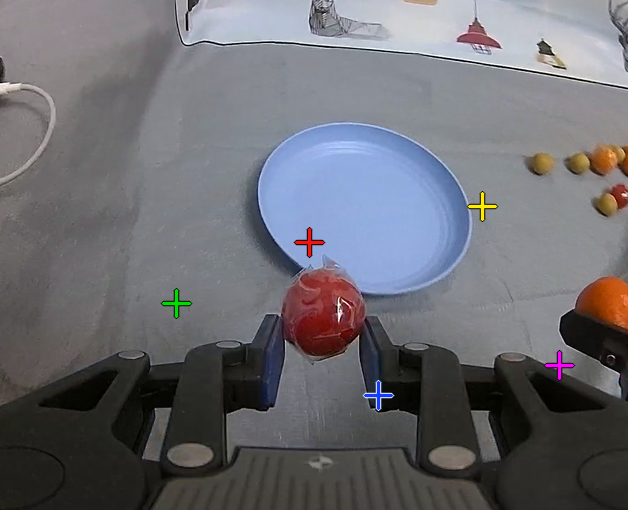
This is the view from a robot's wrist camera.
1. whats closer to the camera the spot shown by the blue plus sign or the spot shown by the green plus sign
The spot shown by the blue plus sign
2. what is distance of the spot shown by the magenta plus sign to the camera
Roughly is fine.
Approx. 0.36 metres
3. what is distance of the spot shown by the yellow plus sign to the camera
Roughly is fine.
Approx. 0.45 metres
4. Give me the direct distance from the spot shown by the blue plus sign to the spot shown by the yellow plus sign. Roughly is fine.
Approx. 0.40 metres
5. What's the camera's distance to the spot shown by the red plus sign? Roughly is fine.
Approx. 0.39 metres
